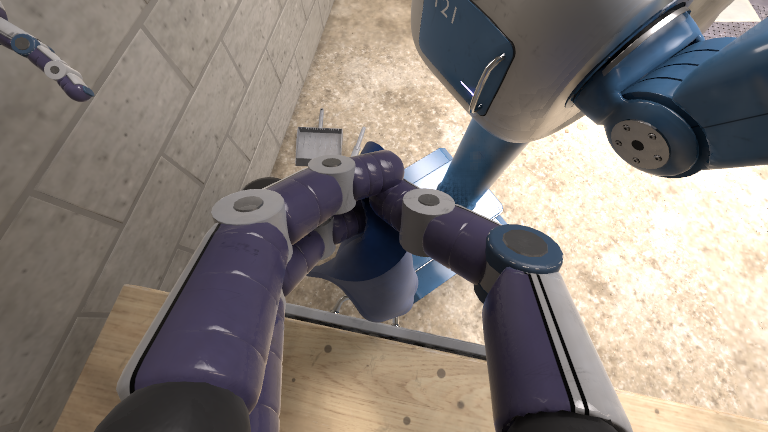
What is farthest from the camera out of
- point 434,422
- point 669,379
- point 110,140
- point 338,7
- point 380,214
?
point 338,7

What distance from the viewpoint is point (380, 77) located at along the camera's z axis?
5.957 feet

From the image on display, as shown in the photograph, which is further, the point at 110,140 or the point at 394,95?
the point at 394,95

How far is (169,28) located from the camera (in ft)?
2.60

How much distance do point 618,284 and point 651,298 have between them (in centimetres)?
16.0

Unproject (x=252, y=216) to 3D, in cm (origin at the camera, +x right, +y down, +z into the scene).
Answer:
(-3.2, 0.0, 7.2)

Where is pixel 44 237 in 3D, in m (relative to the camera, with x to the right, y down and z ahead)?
(-0.691, 0.044, 0.602)

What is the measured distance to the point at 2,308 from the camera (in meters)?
0.56

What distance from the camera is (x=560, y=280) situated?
73 millimetres

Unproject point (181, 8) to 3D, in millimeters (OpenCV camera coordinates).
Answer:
(-559, -573, 816)

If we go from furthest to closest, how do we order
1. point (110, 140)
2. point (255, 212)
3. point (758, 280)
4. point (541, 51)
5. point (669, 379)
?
point (758, 280)
point (669, 379)
point (110, 140)
point (541, 51)
point (255, 212)

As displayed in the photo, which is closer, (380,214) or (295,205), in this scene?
(295,205)

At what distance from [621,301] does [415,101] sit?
4.895 feet

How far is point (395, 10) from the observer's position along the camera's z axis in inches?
79.06

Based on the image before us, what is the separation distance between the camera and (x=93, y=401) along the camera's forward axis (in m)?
0.45

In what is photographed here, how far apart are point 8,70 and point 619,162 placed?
2294 millimetres

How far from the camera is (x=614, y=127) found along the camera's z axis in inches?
11.84

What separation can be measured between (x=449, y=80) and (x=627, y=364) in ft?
5.24

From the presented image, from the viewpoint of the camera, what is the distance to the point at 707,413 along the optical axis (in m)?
0.48

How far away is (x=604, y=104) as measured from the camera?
29.2 centimetres

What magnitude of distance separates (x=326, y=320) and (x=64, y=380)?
27.49 inches

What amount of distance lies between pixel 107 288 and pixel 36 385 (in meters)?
0.22

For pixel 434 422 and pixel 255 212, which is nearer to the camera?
pixel 255 212
